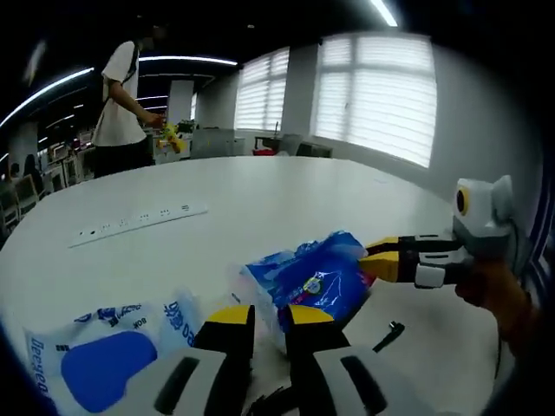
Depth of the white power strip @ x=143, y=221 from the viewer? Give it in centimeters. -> around 27 cm
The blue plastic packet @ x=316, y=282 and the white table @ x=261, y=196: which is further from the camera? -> the white table
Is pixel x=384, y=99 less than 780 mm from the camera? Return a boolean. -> false
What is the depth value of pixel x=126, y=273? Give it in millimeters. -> around 163 mm
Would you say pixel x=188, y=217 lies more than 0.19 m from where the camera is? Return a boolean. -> true
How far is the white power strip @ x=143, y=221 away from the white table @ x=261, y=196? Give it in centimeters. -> around 26 cm
